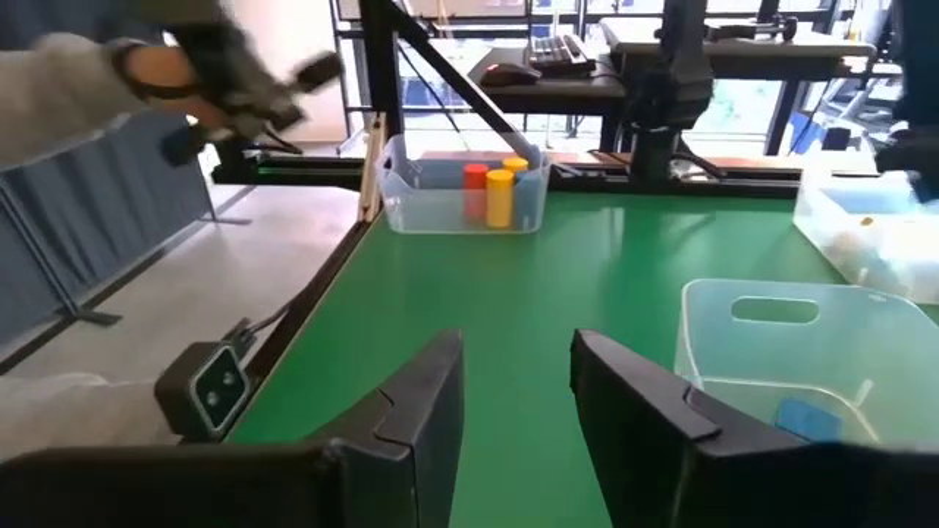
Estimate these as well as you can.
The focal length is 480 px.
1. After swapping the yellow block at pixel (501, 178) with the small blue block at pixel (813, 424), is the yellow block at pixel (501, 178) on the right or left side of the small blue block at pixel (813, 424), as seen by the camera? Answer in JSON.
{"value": "right"}
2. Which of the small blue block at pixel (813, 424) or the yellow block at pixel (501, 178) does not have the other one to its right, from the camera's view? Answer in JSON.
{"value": "the small blue block"}
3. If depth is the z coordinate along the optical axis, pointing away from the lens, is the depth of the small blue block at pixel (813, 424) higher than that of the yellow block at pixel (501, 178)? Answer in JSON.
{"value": "no"}
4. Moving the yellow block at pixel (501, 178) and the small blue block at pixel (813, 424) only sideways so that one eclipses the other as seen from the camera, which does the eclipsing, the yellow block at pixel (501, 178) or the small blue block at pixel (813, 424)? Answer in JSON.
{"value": "the small blue block"}
